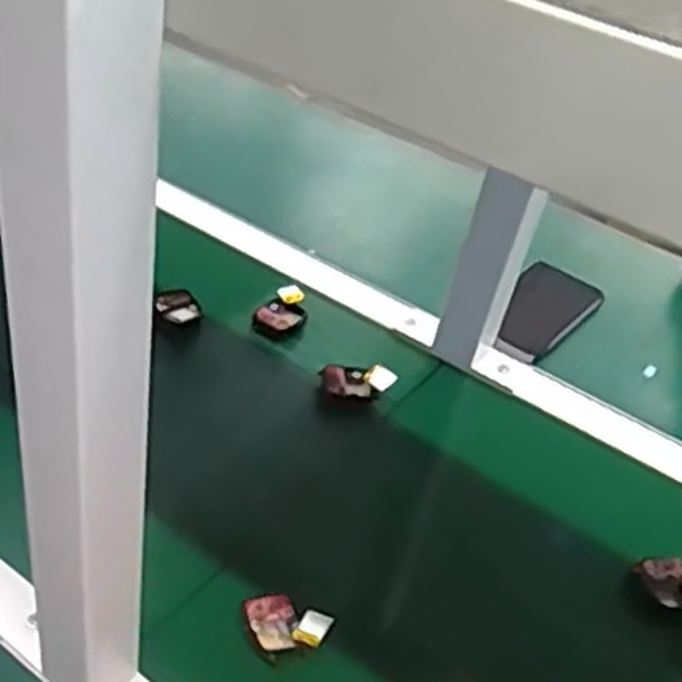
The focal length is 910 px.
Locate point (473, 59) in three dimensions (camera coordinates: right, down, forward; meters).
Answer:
(0.041, -0.089, 0.310)

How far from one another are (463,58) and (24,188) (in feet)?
0.490

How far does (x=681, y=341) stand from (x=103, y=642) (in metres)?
0.610

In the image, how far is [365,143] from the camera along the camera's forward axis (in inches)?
45.31

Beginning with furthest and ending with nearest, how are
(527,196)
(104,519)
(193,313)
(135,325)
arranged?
(193,313) → (527,196) → (104,519) → (135,325)

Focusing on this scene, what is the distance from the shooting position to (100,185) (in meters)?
0.294

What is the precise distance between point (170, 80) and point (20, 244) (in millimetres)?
876

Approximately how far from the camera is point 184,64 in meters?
1.133

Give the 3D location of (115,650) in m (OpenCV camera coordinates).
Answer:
(-0.121, 0.166, 0.465)

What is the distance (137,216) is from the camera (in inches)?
12.47

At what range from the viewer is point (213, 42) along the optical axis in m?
0.298

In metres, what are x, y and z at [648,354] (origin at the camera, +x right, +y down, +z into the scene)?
(0.269, 0.015, 0.848)

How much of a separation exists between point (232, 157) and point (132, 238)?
0.890 meters

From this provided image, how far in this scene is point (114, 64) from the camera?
10.91 inches

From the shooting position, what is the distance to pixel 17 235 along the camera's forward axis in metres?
0.318

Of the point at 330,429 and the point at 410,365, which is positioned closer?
the point at 330,429

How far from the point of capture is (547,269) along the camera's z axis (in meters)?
0.900

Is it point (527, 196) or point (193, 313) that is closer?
point (527, 196)

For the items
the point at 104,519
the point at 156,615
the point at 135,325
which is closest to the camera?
the point at 135,325

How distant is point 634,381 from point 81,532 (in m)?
0.573

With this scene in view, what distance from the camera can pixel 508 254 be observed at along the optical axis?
0.726 metres

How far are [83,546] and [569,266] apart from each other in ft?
2.078

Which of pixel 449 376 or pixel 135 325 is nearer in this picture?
pixel 135 325
